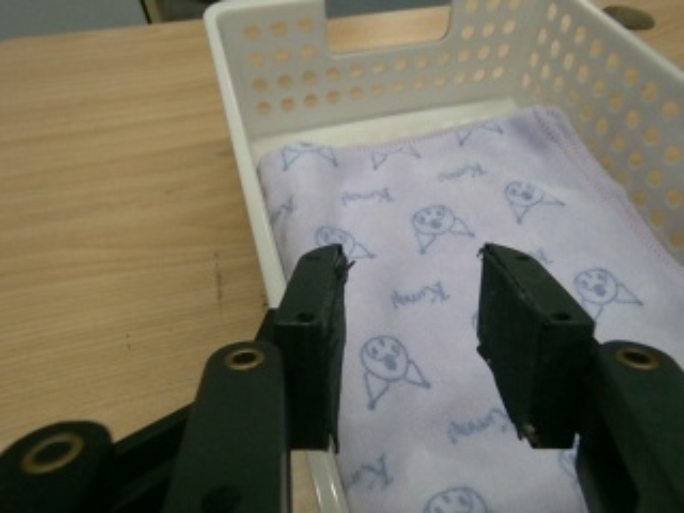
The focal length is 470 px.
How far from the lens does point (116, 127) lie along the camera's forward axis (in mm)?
317

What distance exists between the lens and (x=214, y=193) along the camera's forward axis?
0.28 metres

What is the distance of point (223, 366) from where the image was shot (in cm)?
6.9

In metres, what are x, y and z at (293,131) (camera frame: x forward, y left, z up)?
(0.306, 0.031, 0.082)

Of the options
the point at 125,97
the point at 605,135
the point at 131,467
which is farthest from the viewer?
the point at 125,97

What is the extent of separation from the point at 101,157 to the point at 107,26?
114.2 cm

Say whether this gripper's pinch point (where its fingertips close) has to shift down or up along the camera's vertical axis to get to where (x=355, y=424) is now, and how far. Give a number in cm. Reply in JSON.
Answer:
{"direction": "down", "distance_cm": 5.0}

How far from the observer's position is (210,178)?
286 millimetres

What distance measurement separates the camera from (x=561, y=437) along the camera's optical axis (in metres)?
0.08

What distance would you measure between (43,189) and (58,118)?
0.227 ft

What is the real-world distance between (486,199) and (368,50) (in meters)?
0.12

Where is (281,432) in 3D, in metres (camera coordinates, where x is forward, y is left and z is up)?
(0.057, 0.007, -0.021)

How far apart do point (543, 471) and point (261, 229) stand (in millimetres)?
121

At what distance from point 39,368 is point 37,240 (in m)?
0.08

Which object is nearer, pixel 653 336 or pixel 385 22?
pixel 653 336

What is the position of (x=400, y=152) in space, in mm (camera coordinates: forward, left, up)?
(255, -33, 57)

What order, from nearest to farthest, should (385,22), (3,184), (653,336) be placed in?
(653,336)
(3,184)
(385,22)

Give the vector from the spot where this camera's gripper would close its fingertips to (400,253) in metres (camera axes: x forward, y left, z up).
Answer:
(0.098, -0.012, 0.009)

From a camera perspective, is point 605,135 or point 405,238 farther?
point 605,135

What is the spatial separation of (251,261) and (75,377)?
94mm

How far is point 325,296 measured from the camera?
84mm

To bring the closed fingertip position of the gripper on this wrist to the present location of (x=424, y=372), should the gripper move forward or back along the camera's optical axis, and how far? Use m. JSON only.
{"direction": "forward", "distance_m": 0.062}

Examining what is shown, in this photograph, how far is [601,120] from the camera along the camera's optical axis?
0.26 meters

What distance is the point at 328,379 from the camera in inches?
3.06

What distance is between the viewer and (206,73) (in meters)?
0.36

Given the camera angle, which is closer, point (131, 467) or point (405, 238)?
point (131, 467)

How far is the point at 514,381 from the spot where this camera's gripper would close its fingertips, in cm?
3.7
